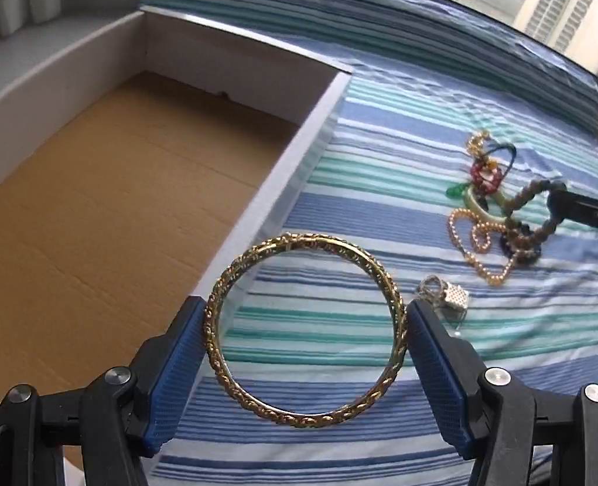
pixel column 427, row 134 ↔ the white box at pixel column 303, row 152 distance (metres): 0.323
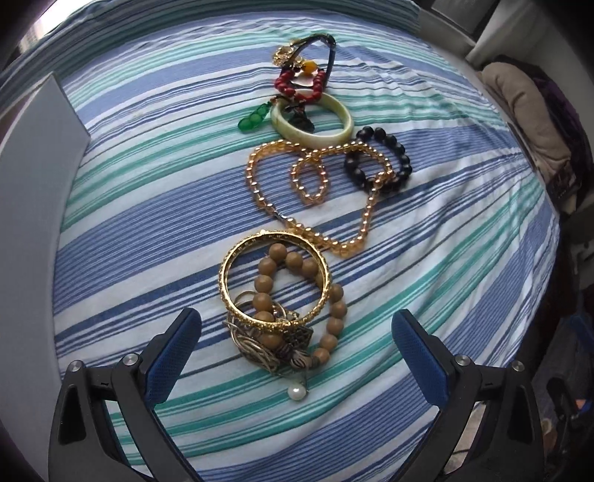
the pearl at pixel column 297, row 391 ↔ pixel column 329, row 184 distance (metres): 0.152
